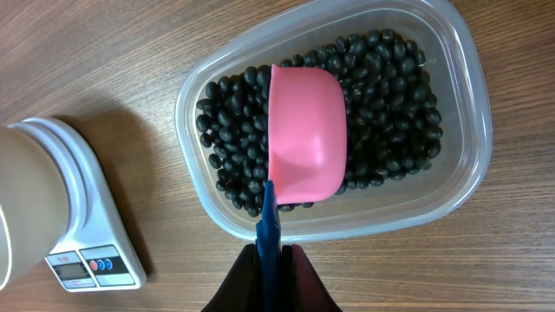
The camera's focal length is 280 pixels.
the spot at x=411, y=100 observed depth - 0.160 m.
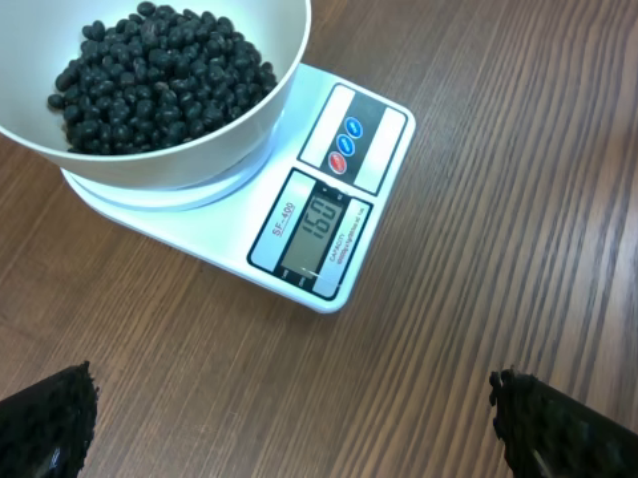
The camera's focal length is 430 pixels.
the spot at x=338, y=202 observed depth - 0.267 m.
